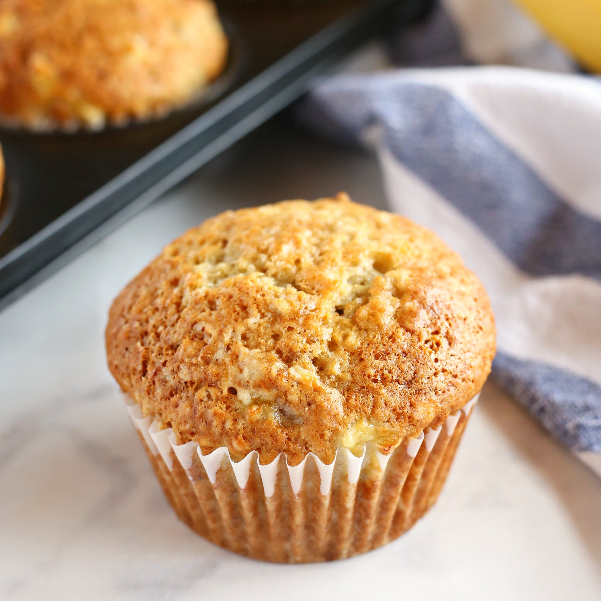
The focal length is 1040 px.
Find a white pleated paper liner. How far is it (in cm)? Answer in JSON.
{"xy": [303, 491], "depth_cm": 20.1}
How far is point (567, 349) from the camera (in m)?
0.255
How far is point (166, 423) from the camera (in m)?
0.199
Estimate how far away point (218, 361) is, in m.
0.195
